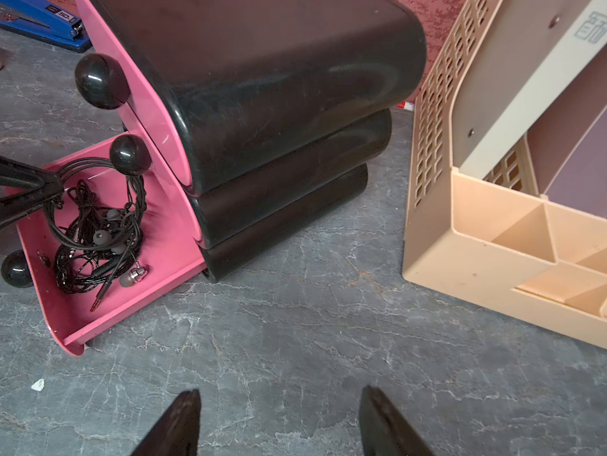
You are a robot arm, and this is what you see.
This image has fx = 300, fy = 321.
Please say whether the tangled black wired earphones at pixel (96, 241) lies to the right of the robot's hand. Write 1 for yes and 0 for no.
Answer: 0
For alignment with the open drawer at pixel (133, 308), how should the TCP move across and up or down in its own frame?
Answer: left 12 cm; down 7 cm
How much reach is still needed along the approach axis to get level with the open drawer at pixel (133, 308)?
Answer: 13 cm
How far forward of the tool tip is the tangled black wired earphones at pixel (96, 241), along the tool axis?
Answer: 17 cm
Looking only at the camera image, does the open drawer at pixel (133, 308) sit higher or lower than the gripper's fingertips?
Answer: higher
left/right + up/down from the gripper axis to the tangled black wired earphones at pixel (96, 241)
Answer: left 16 cm; down 3 cm
